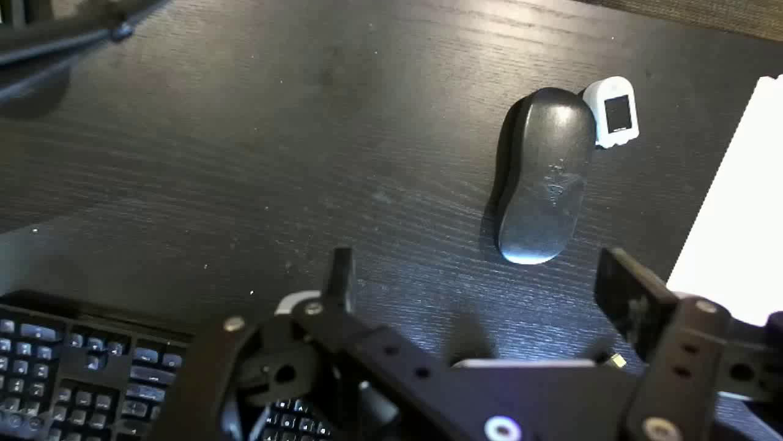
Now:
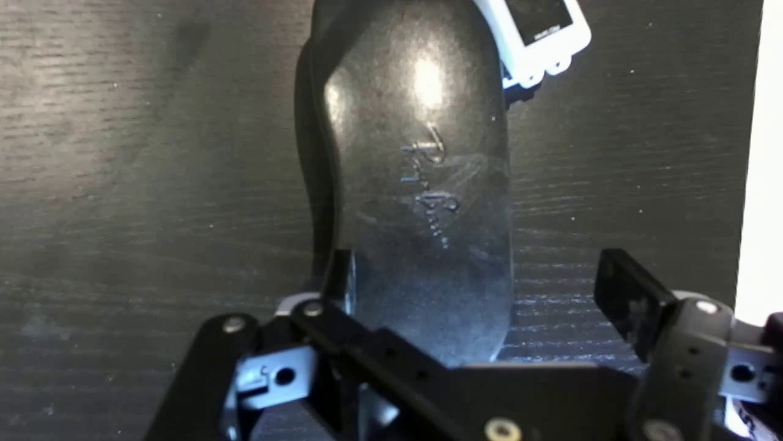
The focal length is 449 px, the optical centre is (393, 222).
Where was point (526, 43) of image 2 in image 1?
[609, 131]
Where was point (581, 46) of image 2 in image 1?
[633, 137]
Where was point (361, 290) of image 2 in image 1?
[517, 214]
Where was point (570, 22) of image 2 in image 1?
[631, 127]
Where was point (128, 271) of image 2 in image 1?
[419, 184]
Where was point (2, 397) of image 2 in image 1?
[362, 220]
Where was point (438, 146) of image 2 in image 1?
[562, 167]
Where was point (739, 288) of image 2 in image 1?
[679, 260]
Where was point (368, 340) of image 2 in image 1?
on the gripper
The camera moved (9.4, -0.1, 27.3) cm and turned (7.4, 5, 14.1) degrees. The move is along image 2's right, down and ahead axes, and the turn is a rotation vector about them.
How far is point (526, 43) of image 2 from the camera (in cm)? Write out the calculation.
Same point in image 1: (609, 131)
Lens distortion: small
With the camera's turn undone = (609, 131) rotated by (-7.4, -5, -14.1) degrees = (539, 150)
Parallax in y = 150 - 43 = 107 px
Pixels from centre = 150 - 222 = -72 px
Depth = (focal length × move down - pixels from centre × move ahead) / parallax = (449 × (-0.1) - (-72) × 27.3) / 107 = (-44.9 - (-1965.6)) / 107 = 1920.7 / 107 = 18.0 cm
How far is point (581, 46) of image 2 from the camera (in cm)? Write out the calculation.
Same point in image 1: (633, 137)
Lens distortion: small
With the camera's turn undone = (633, 137) rotated by (-7.4, -5, -14.1) degrees = (561, 150)
Parallax in y = 150 - 46 = 104 px
Pixels from centre = 150 - 222 = -72 px
Depth = (focal length × move down - pixels from centre × move ahead) / parallax = (449 × (-0.1) - (-72) × 27.3) / 104 = (-44.9 - (-1965.6)) / 104 = 1920.7 / 104 = 18.5 cm
